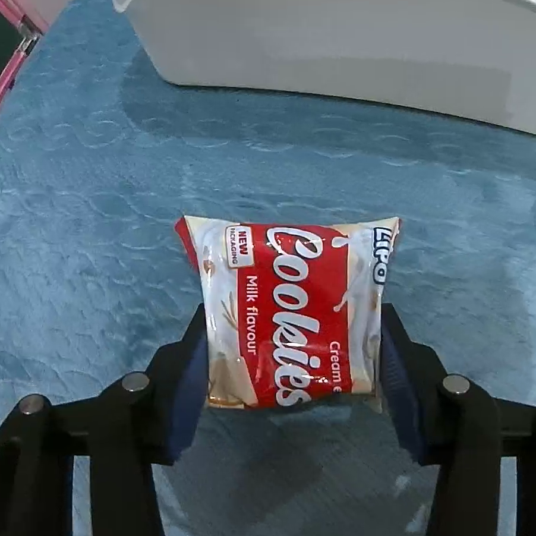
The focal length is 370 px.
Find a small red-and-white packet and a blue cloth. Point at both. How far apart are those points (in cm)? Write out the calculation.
Small red-and-white packet: pixel (291, 296), depth ≈ 10.4 cm
Blue cloth: pixel (535, 251), depth ≈ 14.3 cm
Gap in the image plane ≈ 11.4 cm
Depth gap = 14.3 - 10.4 = 3.9 cm
Straight-line distance = sqrt(gap in the image plane^2 + depth gap^2) = sqrt(11.4^2 + 3.9^2) = 12.0 cm
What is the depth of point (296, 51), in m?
0.141
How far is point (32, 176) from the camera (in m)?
0.152
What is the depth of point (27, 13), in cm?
37.7
